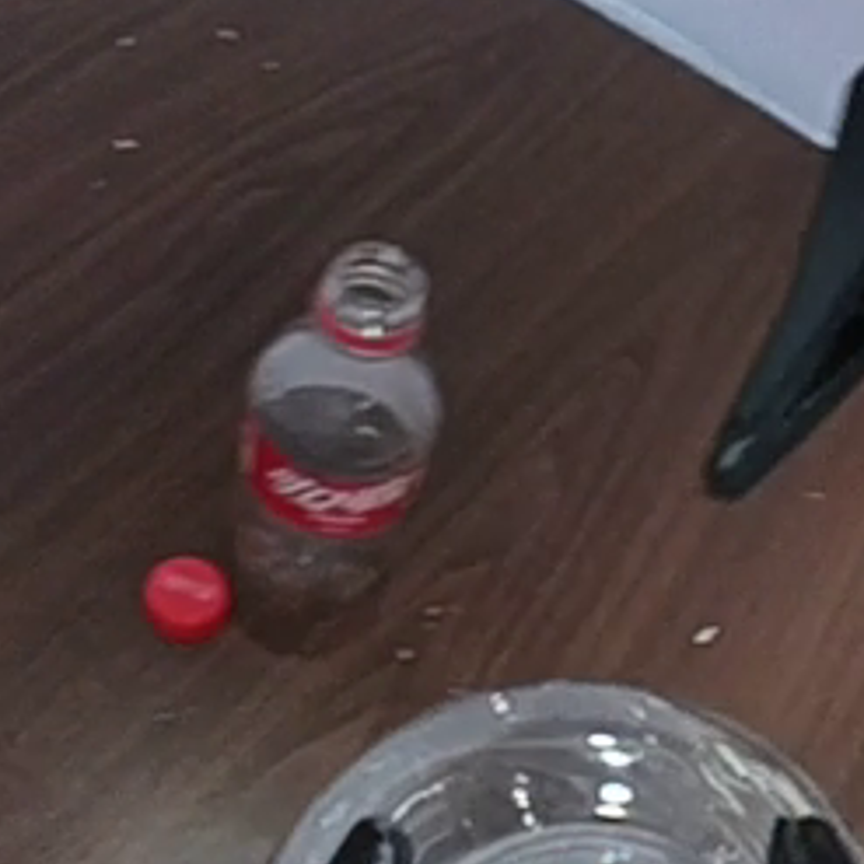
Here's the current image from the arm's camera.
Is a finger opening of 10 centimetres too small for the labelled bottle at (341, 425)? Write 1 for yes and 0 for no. 0
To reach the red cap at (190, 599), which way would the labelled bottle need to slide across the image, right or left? Left
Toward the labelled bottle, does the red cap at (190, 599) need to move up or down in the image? Up
